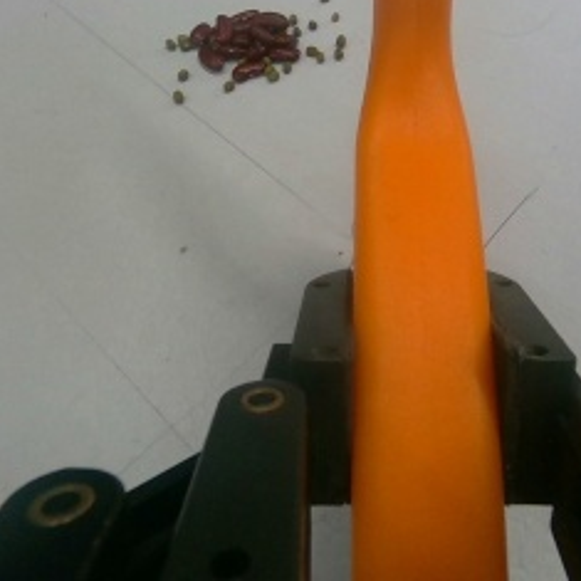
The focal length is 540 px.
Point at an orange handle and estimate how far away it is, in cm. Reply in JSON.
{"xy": [428, 473], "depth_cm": 7.6}
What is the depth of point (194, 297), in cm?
19.4
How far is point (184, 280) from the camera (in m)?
0.197
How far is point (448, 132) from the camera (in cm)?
11.0
